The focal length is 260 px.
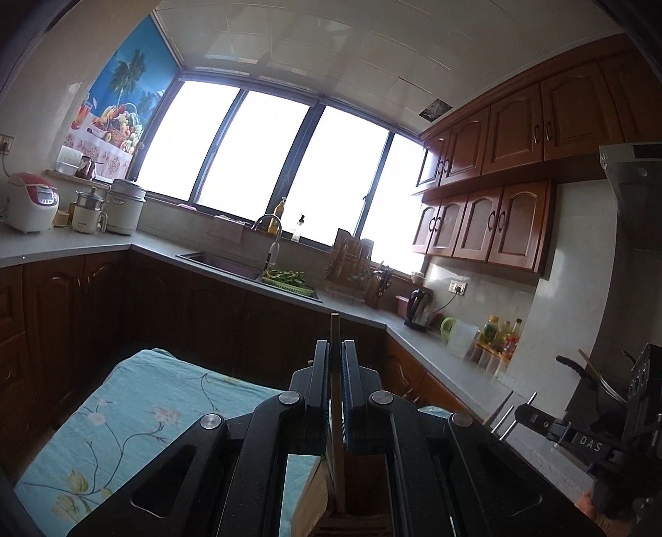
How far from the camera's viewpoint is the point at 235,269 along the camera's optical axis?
4.826 ft

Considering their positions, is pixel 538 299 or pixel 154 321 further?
pixel 154 321

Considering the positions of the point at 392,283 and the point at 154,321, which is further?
the point at 392,283

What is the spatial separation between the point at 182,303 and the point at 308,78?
1821 millimetres

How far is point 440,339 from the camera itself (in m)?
1.29

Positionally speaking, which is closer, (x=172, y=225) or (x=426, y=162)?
(x=172, y=225)

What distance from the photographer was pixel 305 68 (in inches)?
57.81

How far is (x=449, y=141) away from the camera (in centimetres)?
147.8

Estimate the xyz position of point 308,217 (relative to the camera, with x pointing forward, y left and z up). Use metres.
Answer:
(1.909, 0.166, 0.389)

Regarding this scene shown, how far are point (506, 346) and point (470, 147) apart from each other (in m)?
1.11

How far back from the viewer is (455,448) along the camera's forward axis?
0.05 m

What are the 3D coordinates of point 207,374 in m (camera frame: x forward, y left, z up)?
(0.402, 0.227, -0.191)

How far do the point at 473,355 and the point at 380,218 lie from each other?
4.317 ft

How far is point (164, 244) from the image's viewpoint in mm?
1294

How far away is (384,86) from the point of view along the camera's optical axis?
1.45 meters

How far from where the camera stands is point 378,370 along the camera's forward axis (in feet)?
3.85

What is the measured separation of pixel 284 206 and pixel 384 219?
0.82 metres
